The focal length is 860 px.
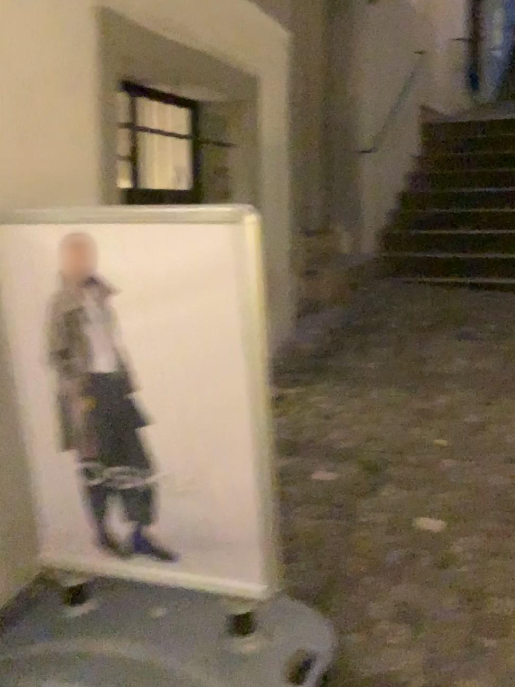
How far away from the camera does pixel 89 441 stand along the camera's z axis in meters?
2.06

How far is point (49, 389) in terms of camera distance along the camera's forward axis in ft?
6.90

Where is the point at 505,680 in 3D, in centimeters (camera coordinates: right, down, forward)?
(57, 77, 202)

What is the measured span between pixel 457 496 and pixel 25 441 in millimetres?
1444

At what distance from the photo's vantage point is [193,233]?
1.79 m

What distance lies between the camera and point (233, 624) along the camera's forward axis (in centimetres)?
202

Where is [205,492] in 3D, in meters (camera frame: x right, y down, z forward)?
(-0.12, 0.34, 1.98)

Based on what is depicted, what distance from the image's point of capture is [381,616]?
2291 mm

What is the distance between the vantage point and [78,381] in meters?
2.02

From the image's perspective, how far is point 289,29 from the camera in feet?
15.4

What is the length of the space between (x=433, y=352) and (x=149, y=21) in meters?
2.36

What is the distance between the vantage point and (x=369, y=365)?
441cm

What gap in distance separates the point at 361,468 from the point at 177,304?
1562mm

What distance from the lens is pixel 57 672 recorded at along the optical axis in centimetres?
201

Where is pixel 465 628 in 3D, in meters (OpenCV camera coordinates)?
(0.53, 0.72, 2.22)

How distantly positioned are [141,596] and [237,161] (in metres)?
2.67

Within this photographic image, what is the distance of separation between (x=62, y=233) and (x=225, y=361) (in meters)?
0.46
